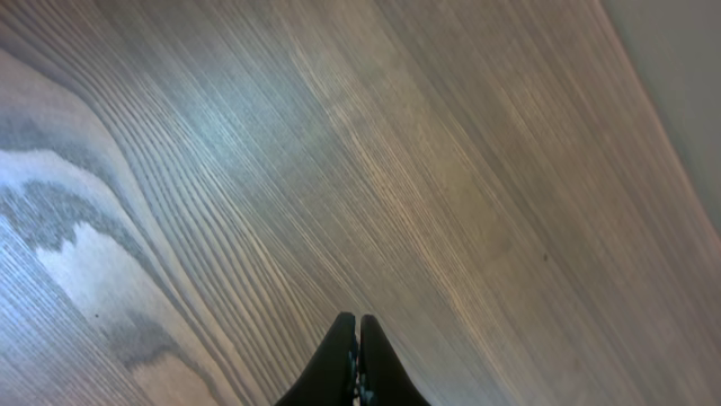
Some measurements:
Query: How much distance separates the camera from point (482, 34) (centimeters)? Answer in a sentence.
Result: Point (482, 34) appears at a camera distance of 40.9 cm.
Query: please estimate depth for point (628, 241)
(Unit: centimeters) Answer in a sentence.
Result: Seen from the camera, point (628, 241) lies at a depth of 45.8 cm.
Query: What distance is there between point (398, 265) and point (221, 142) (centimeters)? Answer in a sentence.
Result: The vector from point (398, 265) to point (221, 142) has a length of 20.7 cm.
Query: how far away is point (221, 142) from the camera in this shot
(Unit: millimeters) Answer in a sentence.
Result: Relative to the camera, point (221, 142) sits at a depth of 331 mm.
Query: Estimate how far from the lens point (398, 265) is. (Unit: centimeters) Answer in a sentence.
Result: Measured from the camera, point (398, 265) is 37.4 cm away.
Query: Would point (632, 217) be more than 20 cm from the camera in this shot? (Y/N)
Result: Y
